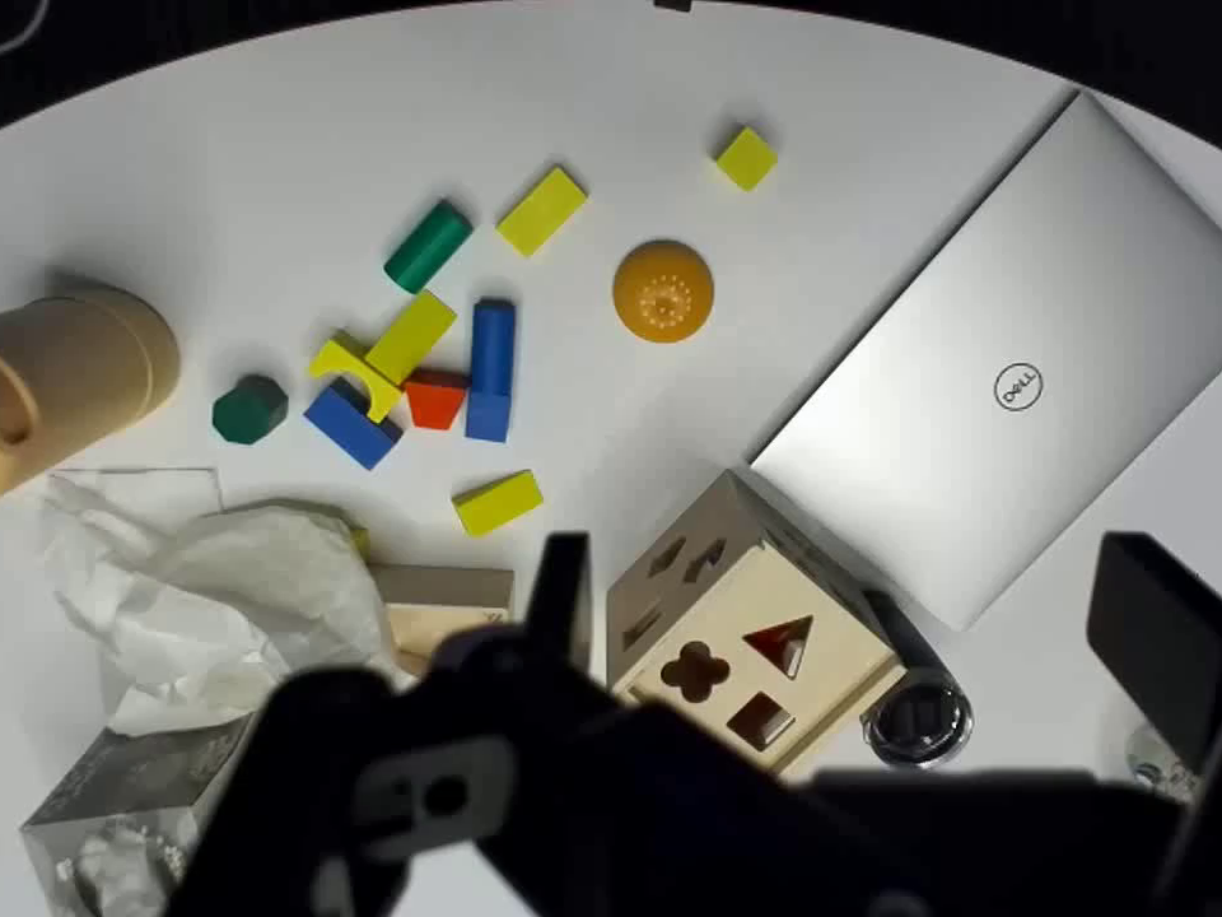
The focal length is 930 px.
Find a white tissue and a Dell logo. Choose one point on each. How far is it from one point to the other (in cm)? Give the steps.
White tissue: at (223, 603), depth ≈ 63.2 cm
Dell logo: at (1020, 383), depth ≈ 69.2 cm
Offset in the image plane ≈ 58.2 cm
Depth offset = 69.2 - 63.2 = 6.0 cm
Distance = √(offset in the image plane² + depth offset²) = √(58.2² + 6.0²) = 58.5 cm
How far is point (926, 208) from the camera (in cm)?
65.8
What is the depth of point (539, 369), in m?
0.68
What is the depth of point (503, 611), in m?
0.68
